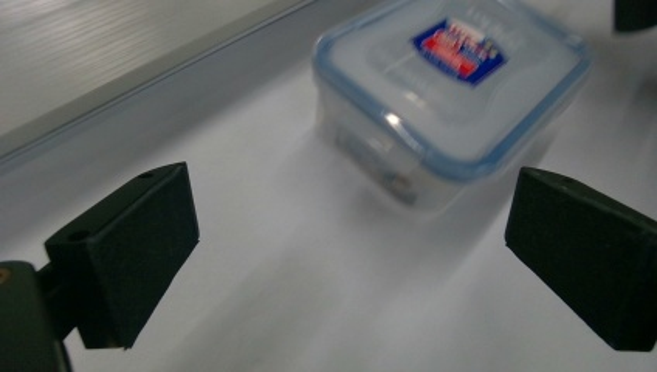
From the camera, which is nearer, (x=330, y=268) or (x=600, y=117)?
(x=330, y=268)

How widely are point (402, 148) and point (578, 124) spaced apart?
153 mm

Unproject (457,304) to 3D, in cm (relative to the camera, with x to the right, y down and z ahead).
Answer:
(5.5, 5.1, 14.4)

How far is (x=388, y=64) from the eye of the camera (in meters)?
0.140

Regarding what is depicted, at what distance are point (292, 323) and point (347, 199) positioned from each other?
2.44 inches

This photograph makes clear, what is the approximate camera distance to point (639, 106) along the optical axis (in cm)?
22.2

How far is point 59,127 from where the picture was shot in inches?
6.33

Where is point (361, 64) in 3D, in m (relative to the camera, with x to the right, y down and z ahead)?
(0.014, -0.050, 0.139)

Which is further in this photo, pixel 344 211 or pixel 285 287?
pixel 344 211

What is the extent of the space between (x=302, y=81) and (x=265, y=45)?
0.038 m

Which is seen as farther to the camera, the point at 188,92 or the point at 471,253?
the point at 188,92

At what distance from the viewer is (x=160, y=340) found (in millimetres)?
125

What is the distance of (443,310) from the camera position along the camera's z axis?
14.1cm

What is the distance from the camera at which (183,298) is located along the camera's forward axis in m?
0.133

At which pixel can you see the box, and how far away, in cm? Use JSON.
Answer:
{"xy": [450, 93], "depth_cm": 13.4}

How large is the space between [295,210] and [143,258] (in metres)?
0.089

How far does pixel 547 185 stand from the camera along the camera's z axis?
0.079 meters

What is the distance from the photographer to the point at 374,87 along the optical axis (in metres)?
0.132
